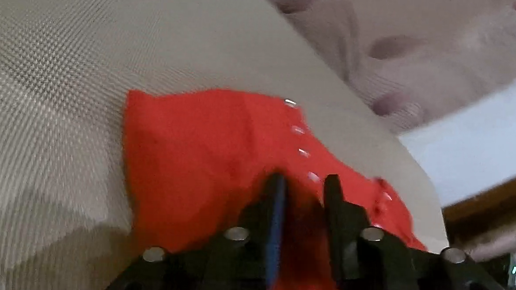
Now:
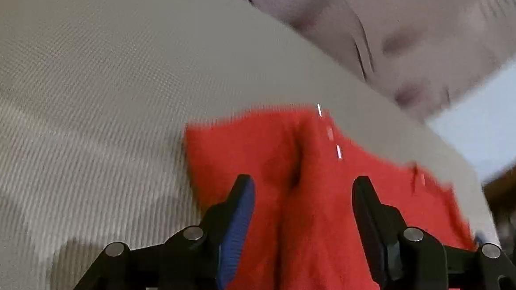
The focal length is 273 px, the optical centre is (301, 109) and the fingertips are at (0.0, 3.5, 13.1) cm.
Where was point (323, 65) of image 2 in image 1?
[304, 55]
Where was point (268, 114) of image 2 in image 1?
[228, 93]
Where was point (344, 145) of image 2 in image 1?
[311, 142]
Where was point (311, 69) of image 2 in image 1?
[290, 56]
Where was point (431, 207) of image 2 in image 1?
[388, 218]
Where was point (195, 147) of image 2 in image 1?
[137, 119]
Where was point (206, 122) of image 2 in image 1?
[153, 93]
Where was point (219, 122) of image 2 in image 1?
[169, 95]
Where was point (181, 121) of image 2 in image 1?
[128, 89]
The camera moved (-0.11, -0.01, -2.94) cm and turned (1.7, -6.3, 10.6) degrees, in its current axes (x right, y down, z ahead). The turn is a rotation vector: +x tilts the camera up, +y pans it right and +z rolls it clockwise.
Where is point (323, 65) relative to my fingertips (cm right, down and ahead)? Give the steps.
In image 1: (304, 55)
Lens distortion: small
With the camera's turn undone = (304, 55) rotated by (-1.7, 6.3, -10.6) degrees = (325, 61)
Shift in y = 61 - 65 = -4 px, too small to triangulate
Depth by eye ≈ 35.8 cm
Right of the camera ≈ 2.8 cm
Down from the camera ≈ -5.9 cm
From the fingertips = (right, down, depth) - fingertips = (2.8, -5.9, 35.8) - (0.0, 3.5, 13.1) = (2.8, -9.4, 22.7) cm
Would closing now pinch that exact spot? no
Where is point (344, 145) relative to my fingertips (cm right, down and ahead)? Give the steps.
In image 1: (311, 142)
Lens distortion: small
With the camera's turn undone = (311, 142) rotated by (-1.7, 6.3, -10.6) degrees = (348, 145)
Shift in x = 348 - 344 = 4 px, too small to triangulate
Depth by eye ≈ 26.5 cm
Right of the camera = (x - centre x) * depth / focal length = (344 - 301) * 26.5 / 273 = 4.2 cm
Down from the camera = (y - centre y) * depth / focal length = (145 - 109) * 26.5 / 273 = 3.5 cm
From the fingertips = (right, down, depth) - fingertips = (4.2, 3.5, 26.5) - (0.0, 3.5, 13.1) = (4.2, 0.0, 13.4) cm
Would closing now pinch that exact spot? no
